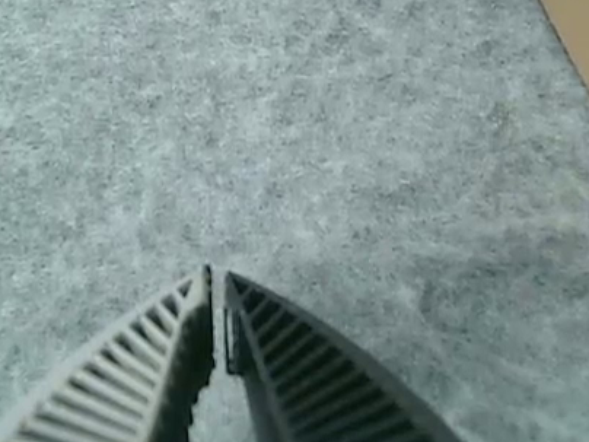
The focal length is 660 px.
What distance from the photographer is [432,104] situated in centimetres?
21.2

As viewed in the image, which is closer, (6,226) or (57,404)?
(57,404)

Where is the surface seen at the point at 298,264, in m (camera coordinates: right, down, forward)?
(0.001, 0.012, 0.187)

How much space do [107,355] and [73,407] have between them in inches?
0.47

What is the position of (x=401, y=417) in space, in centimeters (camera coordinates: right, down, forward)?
(1.4, 2.6, 8.9)

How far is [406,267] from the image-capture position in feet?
0.620

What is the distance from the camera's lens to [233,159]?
0.204m

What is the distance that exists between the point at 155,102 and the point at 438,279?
0.346ft

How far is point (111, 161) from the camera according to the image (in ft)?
0.666

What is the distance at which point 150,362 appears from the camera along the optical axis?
101mm

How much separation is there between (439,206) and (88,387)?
12.9cm

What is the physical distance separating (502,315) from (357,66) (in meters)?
0.093

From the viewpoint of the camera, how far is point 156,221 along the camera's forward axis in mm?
195

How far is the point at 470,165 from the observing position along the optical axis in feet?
0.661

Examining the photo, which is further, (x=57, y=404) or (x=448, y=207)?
(x=448, y=207)

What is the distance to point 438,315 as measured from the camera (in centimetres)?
18.2

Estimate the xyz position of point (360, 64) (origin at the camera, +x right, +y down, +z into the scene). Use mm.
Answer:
(22, -53, 219)

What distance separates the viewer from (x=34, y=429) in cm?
8.7

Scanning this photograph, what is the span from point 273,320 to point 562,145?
12.8 cm

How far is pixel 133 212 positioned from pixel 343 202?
0.207 feet
